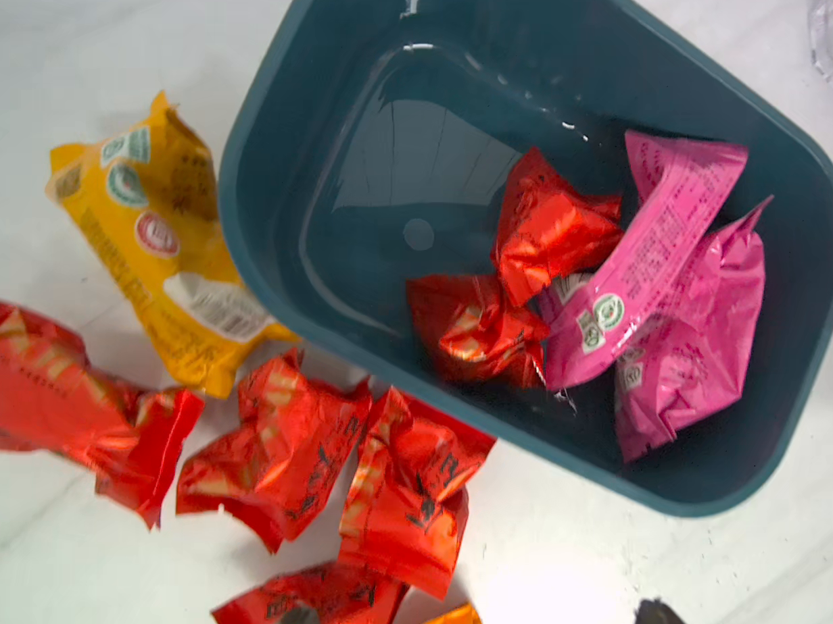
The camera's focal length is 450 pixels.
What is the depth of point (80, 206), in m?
0.15
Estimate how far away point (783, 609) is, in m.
0.28
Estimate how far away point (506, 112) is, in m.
0.23
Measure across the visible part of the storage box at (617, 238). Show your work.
Real span: about 24.4 cm
Opposite edges: (261, 64), (829, 342)
Span in the image = sqrt((829 - 261)^2 + (342 - 64)^2) = 632 px
